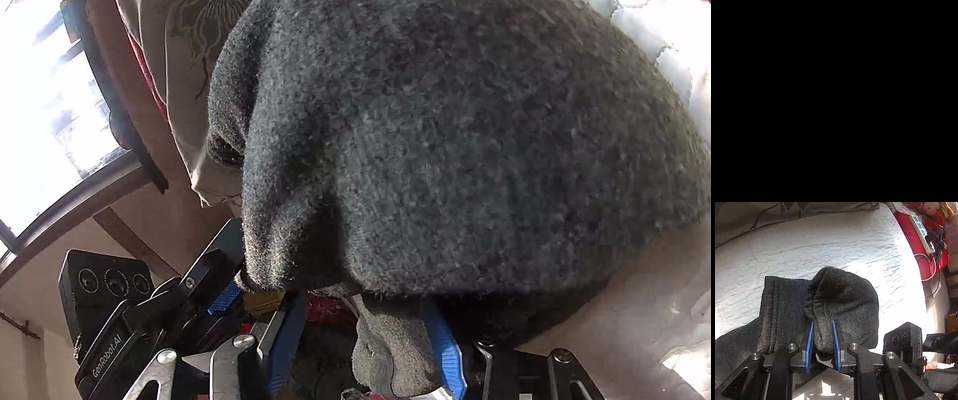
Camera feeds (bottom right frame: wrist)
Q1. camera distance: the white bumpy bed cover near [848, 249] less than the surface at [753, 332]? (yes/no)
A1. No

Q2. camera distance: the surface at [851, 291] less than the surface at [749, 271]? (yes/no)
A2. Yes

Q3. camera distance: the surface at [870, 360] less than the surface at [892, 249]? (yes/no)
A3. Yes

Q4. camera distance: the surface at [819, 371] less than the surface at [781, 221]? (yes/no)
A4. Yes

